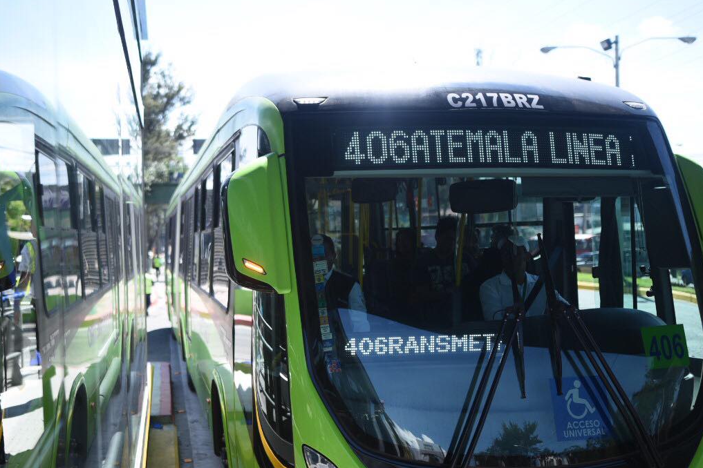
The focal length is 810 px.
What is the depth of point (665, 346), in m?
4.027
